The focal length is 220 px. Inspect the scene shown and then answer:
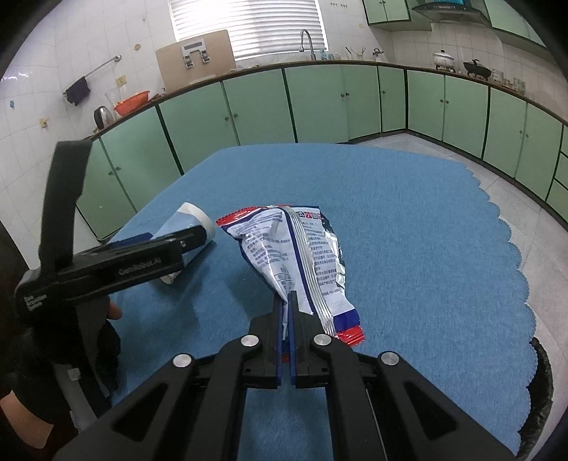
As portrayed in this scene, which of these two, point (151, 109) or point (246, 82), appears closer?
point (151, 109)

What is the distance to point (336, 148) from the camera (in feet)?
1.21

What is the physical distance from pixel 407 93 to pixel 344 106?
0.89m

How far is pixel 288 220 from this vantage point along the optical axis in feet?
0.45

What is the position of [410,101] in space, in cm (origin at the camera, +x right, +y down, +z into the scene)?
(130.6, -145.1, 162.7)

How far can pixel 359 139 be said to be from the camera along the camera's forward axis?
5.748ft

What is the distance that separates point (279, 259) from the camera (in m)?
0.12

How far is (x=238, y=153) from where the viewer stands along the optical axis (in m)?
0.45

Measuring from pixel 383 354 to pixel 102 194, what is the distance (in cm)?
171.6

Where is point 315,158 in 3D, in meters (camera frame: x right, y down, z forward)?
(0.052, -0.140, 0.345)

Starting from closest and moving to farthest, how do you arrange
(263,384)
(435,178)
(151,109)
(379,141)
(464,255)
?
(263,384) → (464,255) → (435,178) → (151,109) → (379,141)

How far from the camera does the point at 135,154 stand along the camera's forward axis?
43.17 inches

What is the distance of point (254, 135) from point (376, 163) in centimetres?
130.7

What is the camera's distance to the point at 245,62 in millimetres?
1365

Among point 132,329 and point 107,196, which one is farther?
point 107,196

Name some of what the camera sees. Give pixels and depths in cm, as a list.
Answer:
- crumpled snack wrapper (302, 255): 12.6 cm

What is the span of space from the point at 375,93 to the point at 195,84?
4.933 feet

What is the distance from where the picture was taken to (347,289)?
15.7 cm
